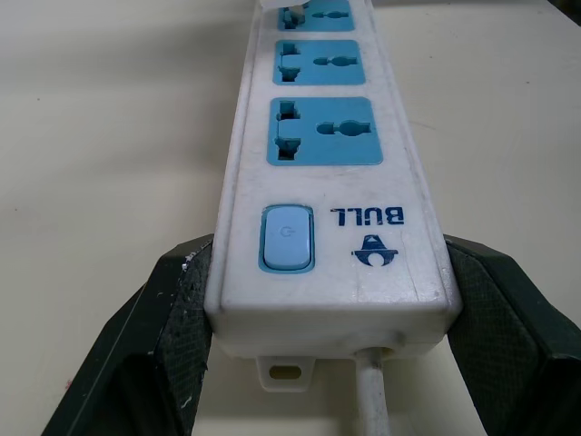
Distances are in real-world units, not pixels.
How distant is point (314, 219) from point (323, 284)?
1.8 cm

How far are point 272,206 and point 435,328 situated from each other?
0.156 ft

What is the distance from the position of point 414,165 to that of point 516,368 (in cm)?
5.5

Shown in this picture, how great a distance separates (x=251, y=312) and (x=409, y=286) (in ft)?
0.112

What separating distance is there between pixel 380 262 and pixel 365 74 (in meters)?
0.078

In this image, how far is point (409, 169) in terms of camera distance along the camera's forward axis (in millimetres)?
97

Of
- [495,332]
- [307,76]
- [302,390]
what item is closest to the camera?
[495,332]

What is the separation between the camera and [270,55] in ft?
0.446

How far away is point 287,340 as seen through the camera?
0.272 feet

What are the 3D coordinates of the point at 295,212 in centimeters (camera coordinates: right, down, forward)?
(0.1, -0.2, 8.9)

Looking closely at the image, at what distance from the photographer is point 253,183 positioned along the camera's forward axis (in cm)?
9.6

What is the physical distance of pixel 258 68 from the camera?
0.430 ft

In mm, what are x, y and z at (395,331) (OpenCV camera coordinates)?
(24, 25, 80)

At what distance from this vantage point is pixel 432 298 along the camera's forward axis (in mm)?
75

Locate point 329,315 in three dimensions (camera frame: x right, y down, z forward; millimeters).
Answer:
(8, 20, 76)

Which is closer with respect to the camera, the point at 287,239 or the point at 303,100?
the point at 287,239

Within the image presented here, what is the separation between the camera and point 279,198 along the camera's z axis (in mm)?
92

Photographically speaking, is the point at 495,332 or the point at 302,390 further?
the point at 302,390

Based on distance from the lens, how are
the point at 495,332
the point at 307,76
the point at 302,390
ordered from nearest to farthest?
the point at 495,332
the point at 302,390
the point at 307,76

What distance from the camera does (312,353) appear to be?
0.086 metres

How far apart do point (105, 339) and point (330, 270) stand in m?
0.046

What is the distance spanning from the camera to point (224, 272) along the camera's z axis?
8.1cm
